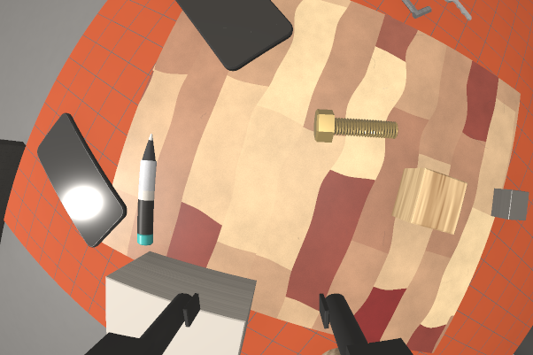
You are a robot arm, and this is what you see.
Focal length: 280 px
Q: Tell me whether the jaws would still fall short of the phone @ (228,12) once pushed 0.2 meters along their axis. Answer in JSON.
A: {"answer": false}
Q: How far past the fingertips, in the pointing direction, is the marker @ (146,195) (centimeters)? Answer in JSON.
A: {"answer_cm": 9.0}
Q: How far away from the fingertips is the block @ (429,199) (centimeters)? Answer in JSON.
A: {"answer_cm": 15.2}
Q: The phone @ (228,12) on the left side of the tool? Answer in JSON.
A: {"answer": true}
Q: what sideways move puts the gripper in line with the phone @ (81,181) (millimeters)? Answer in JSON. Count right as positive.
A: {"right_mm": -197}
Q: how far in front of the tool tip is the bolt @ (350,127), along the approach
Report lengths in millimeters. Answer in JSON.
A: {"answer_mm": 84}
